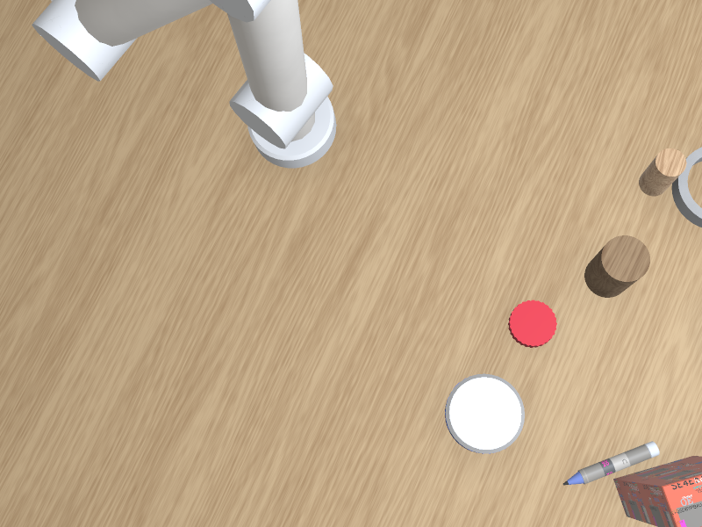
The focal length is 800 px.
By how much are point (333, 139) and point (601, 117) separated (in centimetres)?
32.4

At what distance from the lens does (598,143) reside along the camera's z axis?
958mm

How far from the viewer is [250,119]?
892 millimetres

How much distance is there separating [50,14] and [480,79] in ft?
1.645

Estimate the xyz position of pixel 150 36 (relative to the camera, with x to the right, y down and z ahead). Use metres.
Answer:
(-0.261, -0.295, 1.042)

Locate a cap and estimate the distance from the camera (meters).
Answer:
[532, 323], 0.902 meters

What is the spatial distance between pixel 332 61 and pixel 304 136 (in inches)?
4.83

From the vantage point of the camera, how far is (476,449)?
2.815 feet

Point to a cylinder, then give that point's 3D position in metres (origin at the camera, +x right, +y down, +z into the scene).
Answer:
[617,266], at (0.277, 0.003, 0.834)

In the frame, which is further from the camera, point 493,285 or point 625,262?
point 493,285

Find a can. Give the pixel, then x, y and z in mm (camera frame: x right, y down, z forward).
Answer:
[484,414], at (144, 162, 865)

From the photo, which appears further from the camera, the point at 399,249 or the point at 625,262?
the point at 399,249

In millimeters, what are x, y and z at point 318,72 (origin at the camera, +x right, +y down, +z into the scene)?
(-36, -208, 874)

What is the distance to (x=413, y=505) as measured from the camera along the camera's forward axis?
0.883 m

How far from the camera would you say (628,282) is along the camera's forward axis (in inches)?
32.77

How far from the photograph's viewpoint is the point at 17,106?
1035 millimetres

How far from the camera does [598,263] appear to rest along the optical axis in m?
0.854

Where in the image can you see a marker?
(614, 464)

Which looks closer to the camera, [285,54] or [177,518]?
[285,54]

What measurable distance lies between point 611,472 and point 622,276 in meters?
0.213

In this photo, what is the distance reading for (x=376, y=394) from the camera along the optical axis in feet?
2.997
